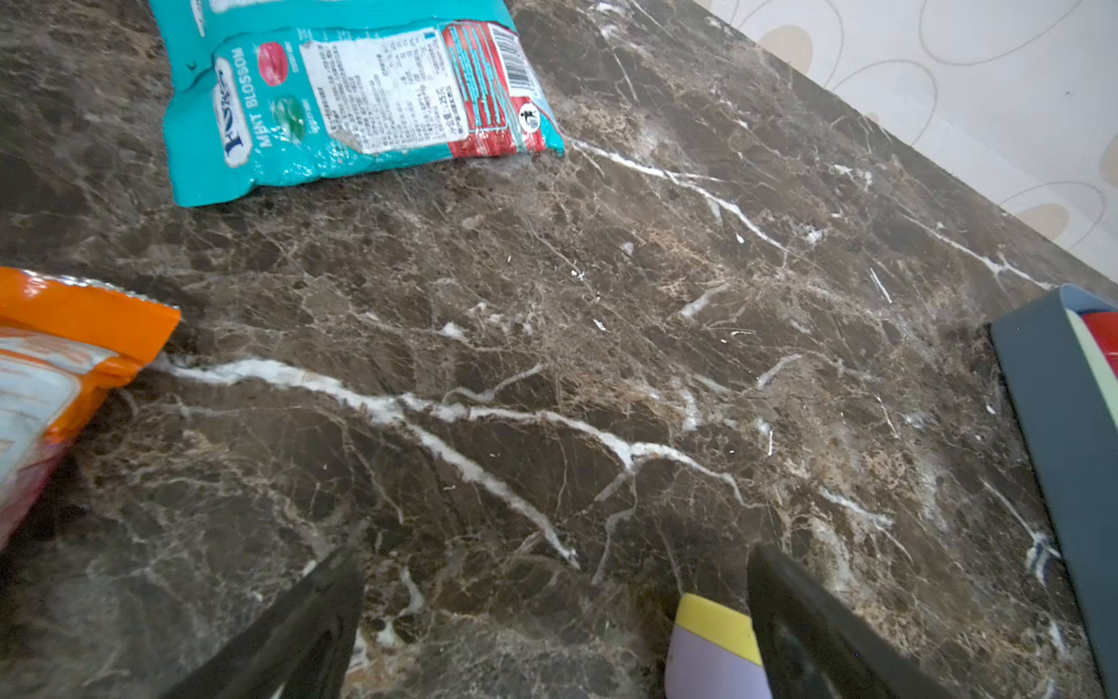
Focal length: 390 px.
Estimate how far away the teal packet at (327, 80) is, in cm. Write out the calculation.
Actual size ≈ 15.2 cm
Edges: (170, 103), (523, 53)
Apparent size = √((523 − 170)² + (103 − 53)²) = 357 px
Depth = focal length × actual size ÷ apparent size = 390 × 15.2 ÷ 357 = 16.6 cm
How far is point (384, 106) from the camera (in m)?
0.169
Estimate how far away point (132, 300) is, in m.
0.123
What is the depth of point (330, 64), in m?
0.166
